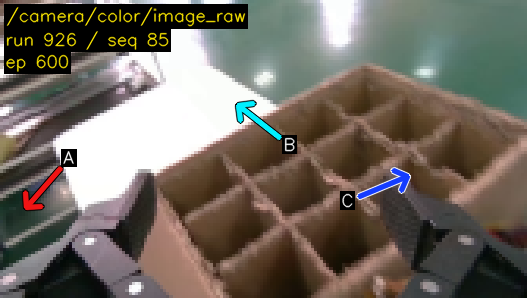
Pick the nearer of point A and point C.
point C
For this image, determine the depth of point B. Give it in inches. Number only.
40.8
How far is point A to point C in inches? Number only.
86.0
